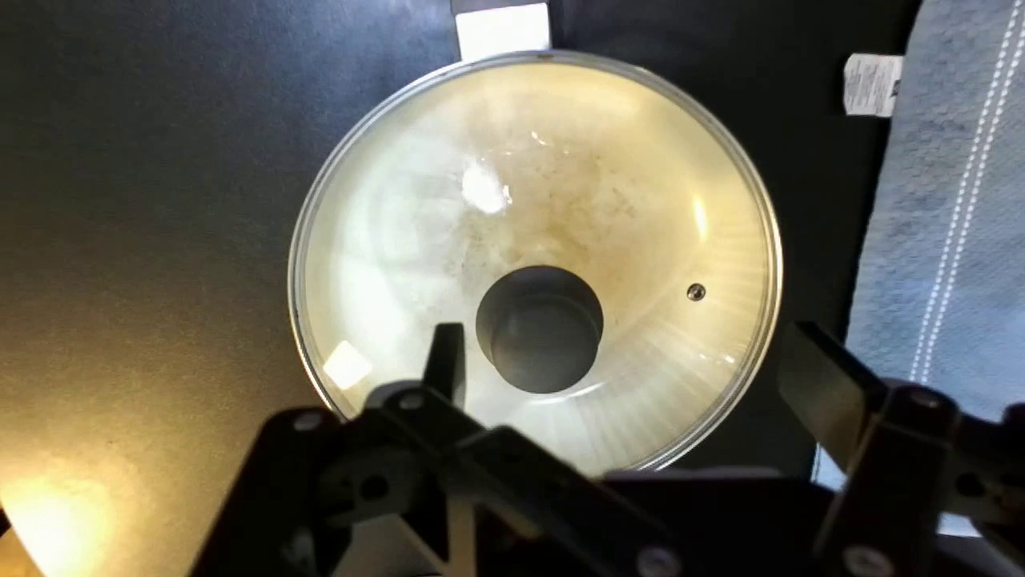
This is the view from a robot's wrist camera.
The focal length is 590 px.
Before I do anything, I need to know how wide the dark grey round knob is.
About 0.060 m.
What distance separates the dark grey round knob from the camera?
About 0.272 m.
